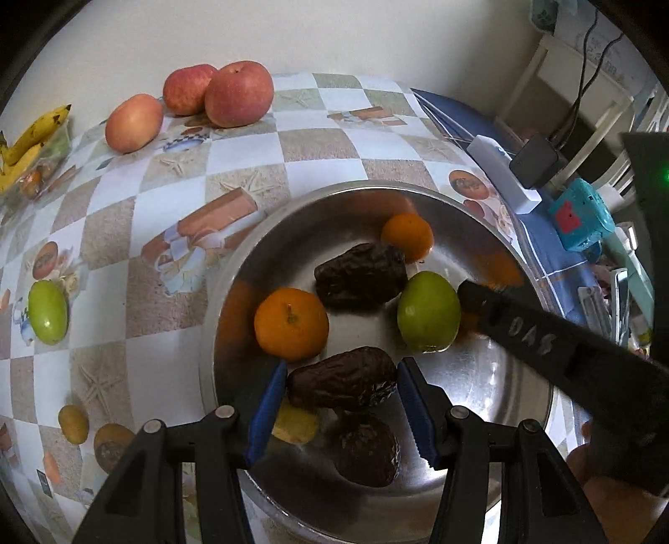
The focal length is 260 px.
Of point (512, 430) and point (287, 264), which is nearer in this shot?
point (512, 430)

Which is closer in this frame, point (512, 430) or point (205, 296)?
point (512, 430)

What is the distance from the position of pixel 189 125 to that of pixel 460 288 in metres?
0.322

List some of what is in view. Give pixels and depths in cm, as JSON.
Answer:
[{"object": "checked worktop", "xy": [176, 218], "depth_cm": 15.9}, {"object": "dark wrinkled date", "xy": [342, 384], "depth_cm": 11.1}, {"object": "green fruit", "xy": [429, 312], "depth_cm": 13.3}, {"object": "stem", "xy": [289, 309], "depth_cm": 12.1}, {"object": "small yellow fruit", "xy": [295, 425], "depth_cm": 11.2}, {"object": "steel bowl", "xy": [512, 383], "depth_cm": 15.6}]

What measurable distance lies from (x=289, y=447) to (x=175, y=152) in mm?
266

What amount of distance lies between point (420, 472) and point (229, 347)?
13.6cm

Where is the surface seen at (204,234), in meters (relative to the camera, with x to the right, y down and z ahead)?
(-0.094, -0.042, 0.160)

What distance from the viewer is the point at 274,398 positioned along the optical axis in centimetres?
9.4

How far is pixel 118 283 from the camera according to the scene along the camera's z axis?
5.34 inches

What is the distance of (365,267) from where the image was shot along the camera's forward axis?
0.459ft

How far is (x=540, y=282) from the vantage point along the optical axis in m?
0.205

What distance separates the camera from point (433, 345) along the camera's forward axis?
0.443 feet

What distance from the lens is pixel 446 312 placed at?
0.438 feet

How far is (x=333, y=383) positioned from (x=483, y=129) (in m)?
0.480

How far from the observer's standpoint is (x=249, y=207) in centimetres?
17.1

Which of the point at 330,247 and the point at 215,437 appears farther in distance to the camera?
the point at 330,247

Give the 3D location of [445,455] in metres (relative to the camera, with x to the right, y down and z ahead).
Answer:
(0.032, 0.048, 0.061)

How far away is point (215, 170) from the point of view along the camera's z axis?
0.179 m
